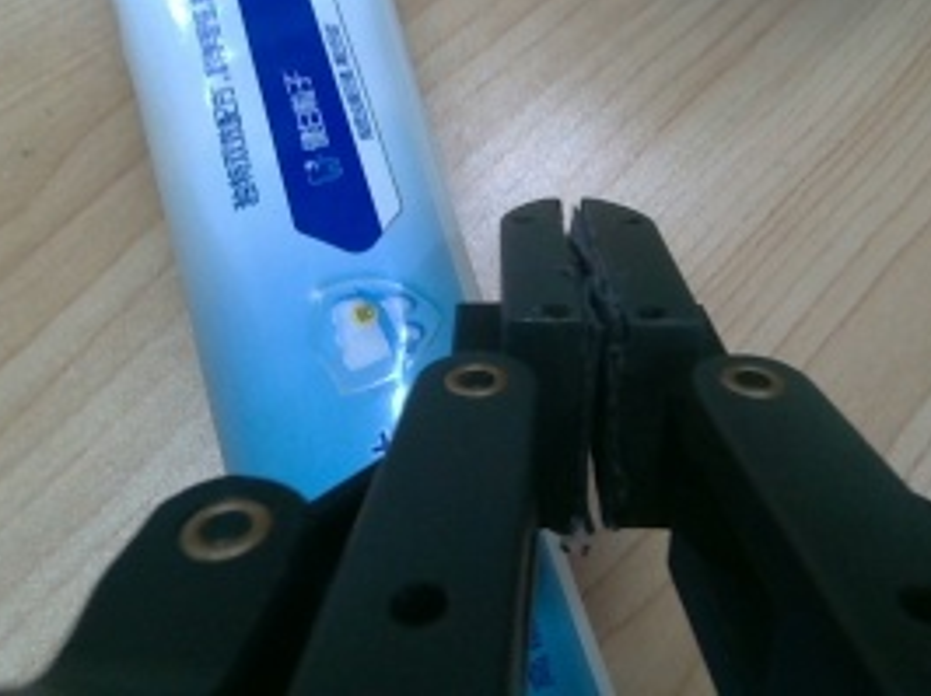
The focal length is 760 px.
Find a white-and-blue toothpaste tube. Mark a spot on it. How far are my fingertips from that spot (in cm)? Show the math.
Where the fingertips would meet: at (555, 243), depth: about 10.8 cm
White-and-blue toothpaste tube: at (323, 267), depth: about 10.4 cm
Ahead = object depth - fingertip depth = 10.4 - 10.8 = -0.4 cm
Right of the fingertips: about -3.2 cm
Down from the fingertips: about 0.3 cm
Straight-line distance = sqrt(ahead^2 + right^2 + down^2) = sqrt((-0.4)^2 + (-3.2)^2 + 0.3^2) = 3.2 cm
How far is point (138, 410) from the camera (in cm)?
12.0
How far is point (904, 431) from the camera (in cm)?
13.0
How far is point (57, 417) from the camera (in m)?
0.119
